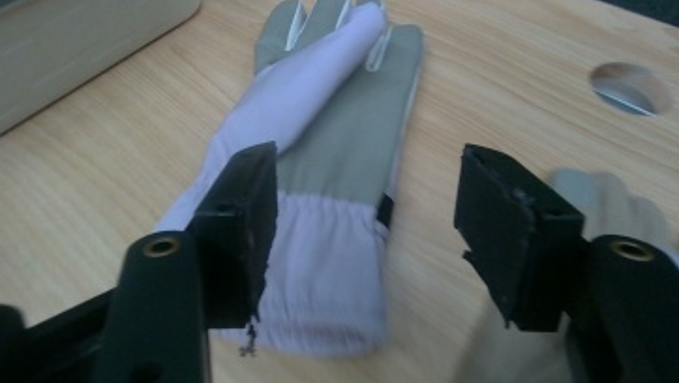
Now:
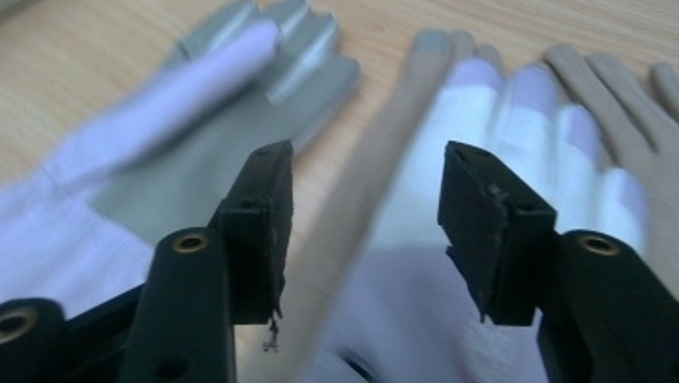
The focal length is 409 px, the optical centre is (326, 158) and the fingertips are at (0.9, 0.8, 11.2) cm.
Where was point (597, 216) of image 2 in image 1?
out of view
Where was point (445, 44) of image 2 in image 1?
[592, 191]
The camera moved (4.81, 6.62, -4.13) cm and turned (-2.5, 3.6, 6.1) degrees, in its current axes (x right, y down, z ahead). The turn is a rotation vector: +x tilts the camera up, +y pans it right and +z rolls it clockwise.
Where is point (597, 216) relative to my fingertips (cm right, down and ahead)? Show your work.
In image 1: out of view, so can't triangulate
Depth ≈ 17.3 cm
Right of the camera = (x - centre x) * depth / focal length = (597 - 326) * 17.3 / 409 = 11.5 cm
Down from the camera = (y - centre y) * depth / focal length = (216 - 158) * 17.3 / 409 = 2.5 cm
Offset = (right, down, depth) - fingertips = (11.5, 2.5, 17.3) - (0.9, 0.8, 11.2) = (10.6, 1.7, 6.1) cm
Is that point where the fingertips would close? no
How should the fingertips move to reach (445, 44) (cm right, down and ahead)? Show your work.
In image 1: (592, 191)
Lens distortion: small
Corrected for the turn = (592, 191) rotated by (2.5, -3.6, -6.1) degrees = (558, 146)
Parallax in x = 558 - 445 = 113 px
Pixels from centre = 558 - 326 = 232 px
Depth = (focal length * move right - pixels from centre * move ahead) / parallax = (409 * 4.81 - 232 * (-4.13)) / 113 = (1967.29 - (-958.16)) / 113 = 2925.45 / 113 = 25.9 cm
Right of the camera = (x - centre x) * depth / focal length = (445 - 326) * 25.9 / 409 = 7.5 cm
Down from the camera = (y - centre y) * depth / focal length = (44 - 158) * 25.9 / 409 = -7.2 cm
Offset = (right, down, depth) - fingertips = (7.5, -7.2, 25.9) - (0.9, 0.8, 11.2) = (6.6, -8.0, 14.7) cm
Is that point where the fingertips would close? no
